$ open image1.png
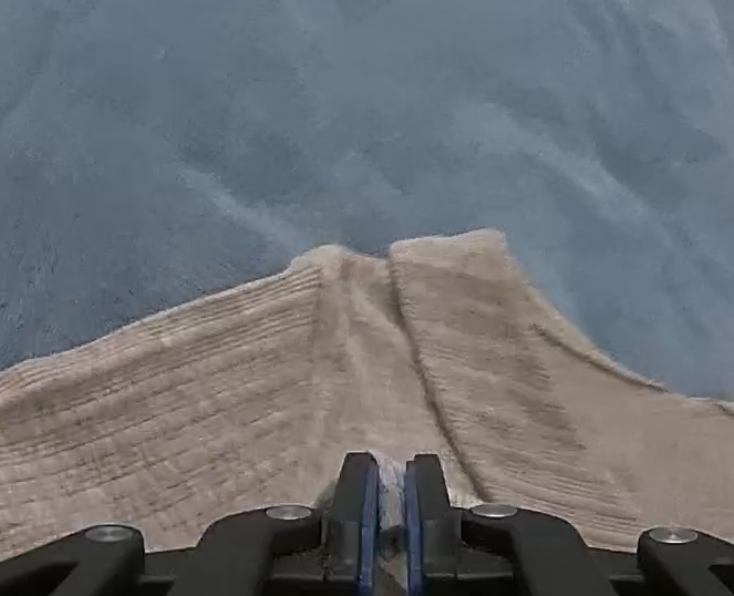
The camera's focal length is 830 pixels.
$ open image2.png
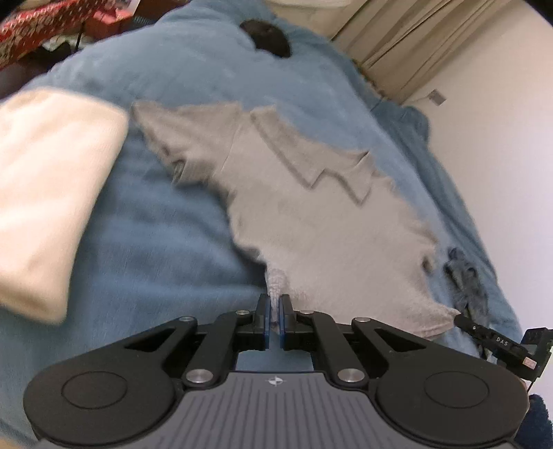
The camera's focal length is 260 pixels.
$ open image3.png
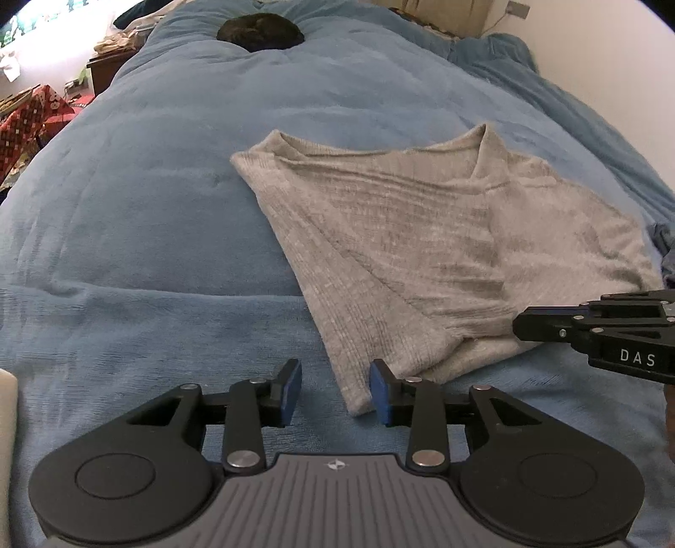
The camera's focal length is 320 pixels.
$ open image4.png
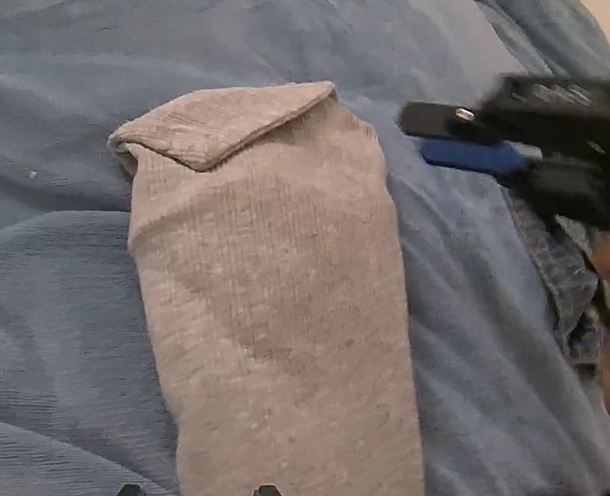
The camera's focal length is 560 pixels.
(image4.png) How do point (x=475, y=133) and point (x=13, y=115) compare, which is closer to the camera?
Point (x=13, y=115)
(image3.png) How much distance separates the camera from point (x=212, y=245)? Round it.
8 inches
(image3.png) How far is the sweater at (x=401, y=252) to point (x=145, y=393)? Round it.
7 inches
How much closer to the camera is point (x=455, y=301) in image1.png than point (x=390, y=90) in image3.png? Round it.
4 inches
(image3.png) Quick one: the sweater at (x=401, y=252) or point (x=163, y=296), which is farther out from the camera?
The sweater at (x=401, y=252)
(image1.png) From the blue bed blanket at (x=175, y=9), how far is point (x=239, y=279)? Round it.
5 inches
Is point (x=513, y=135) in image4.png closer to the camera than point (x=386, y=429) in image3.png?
No
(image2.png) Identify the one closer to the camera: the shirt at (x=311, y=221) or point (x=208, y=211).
Point (x=208, y=211)
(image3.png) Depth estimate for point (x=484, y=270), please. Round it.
9 inches
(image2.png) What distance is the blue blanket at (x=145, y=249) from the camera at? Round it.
6 inches
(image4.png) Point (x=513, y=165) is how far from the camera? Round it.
12 inches
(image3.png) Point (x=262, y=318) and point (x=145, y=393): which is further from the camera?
Point (x=262, y=318)
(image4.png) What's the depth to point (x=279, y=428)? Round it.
8 inches
